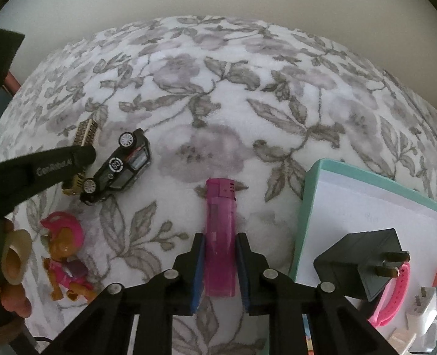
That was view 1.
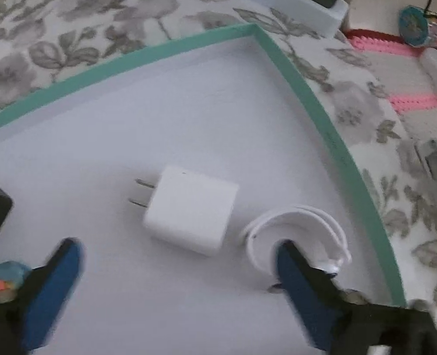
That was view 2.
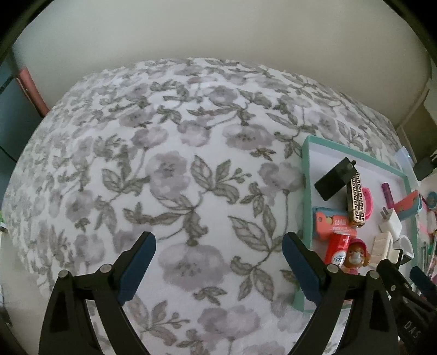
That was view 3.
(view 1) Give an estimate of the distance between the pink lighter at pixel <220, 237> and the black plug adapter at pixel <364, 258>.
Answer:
Straight line: 8.7 cm.
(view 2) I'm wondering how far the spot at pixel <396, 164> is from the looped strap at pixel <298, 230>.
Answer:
I get 11.2 cm.
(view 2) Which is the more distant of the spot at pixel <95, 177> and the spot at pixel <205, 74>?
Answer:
The spot at pixel <205, 74> is more distant.
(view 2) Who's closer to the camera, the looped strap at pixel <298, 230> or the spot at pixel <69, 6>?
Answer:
The looped strap at pixel <298, 230>.
